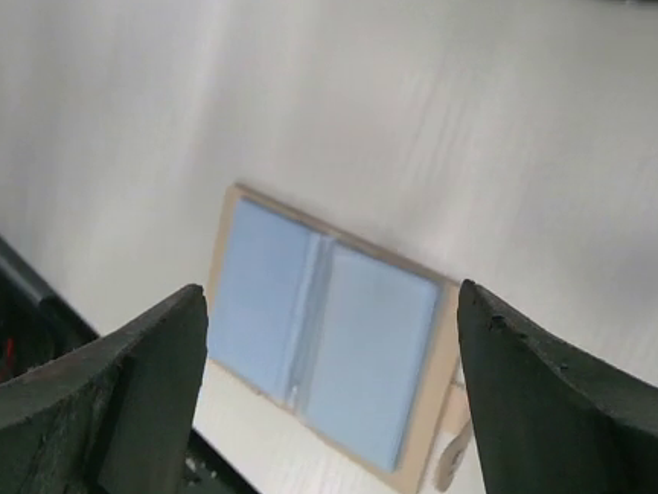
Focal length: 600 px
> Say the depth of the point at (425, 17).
Depth: 25.6 cm.
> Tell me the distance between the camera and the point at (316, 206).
Approximately 30.4 cm.
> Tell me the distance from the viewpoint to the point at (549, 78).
Maybe 22.4 cm.
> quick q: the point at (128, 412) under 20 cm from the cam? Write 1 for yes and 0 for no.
1
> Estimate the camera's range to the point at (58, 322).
The point at (58, 322) sits about 47.0 cm away.
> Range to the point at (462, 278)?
Somewhere near 25.5 cm.
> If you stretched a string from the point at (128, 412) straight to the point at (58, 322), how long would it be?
That's roughly 41.7 cm.
